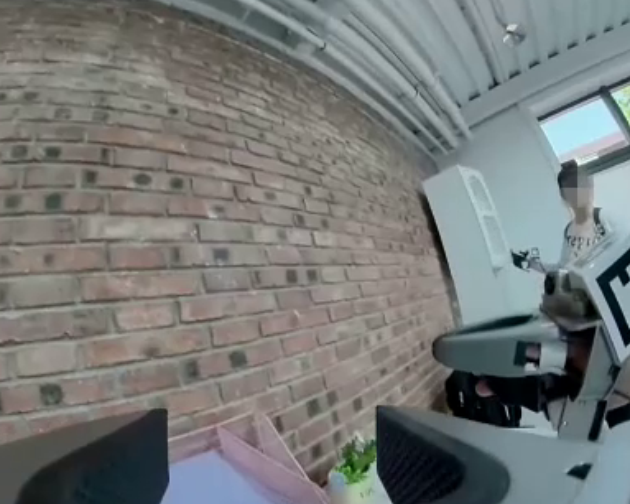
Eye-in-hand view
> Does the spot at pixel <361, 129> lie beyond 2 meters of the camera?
no
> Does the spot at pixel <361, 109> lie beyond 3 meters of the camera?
no
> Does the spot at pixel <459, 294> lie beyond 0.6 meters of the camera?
yes
